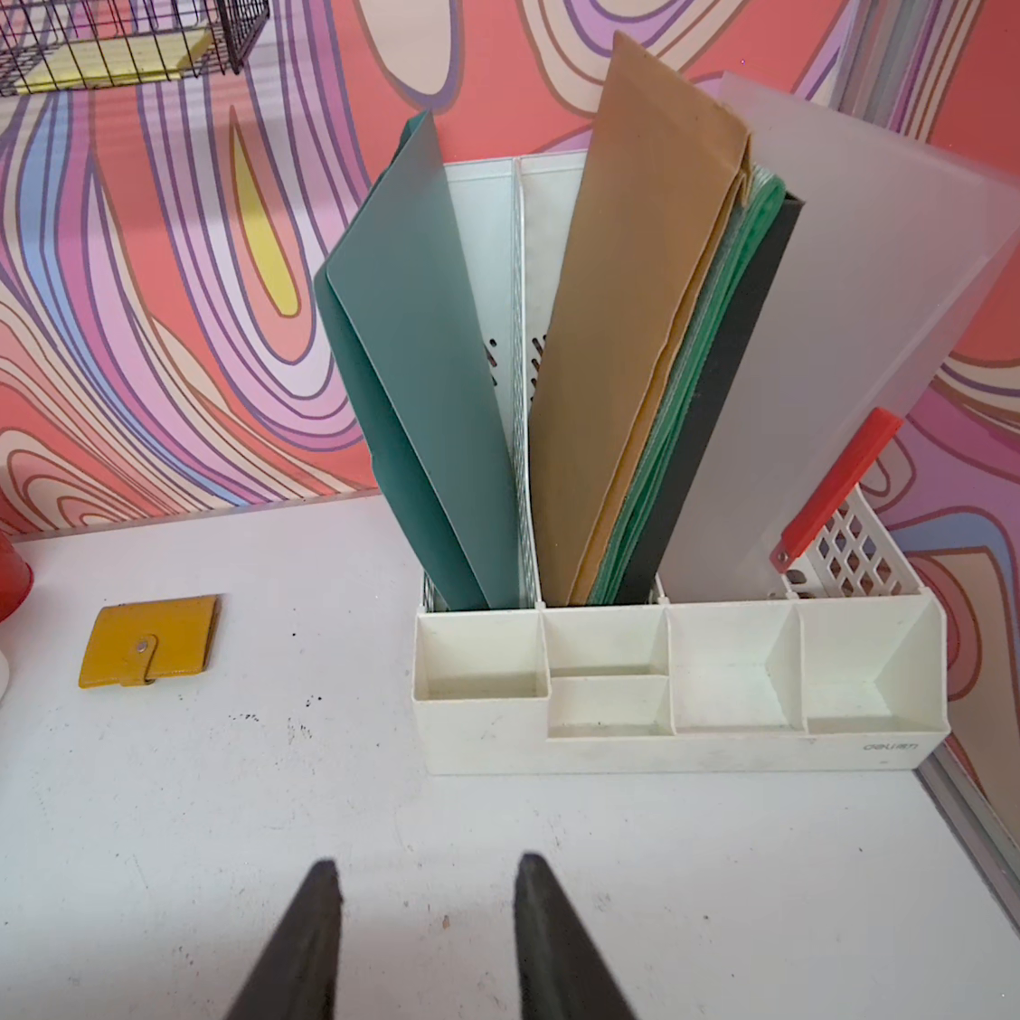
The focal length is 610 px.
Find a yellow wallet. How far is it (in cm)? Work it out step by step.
Position in the image: (150, 642)
Edges: (85, 649), (211, 636)
Size in the image = sqrt((211 - 85)^2 + (649 - 636)^2) = 127 px
Physical size ≈ 10.9 cm
Distance = focal length * physical size / size in the image = 610 * 10.9 / 127 = 52.4 cm
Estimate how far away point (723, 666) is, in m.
0.44
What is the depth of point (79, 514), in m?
0.67
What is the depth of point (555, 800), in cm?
41.4
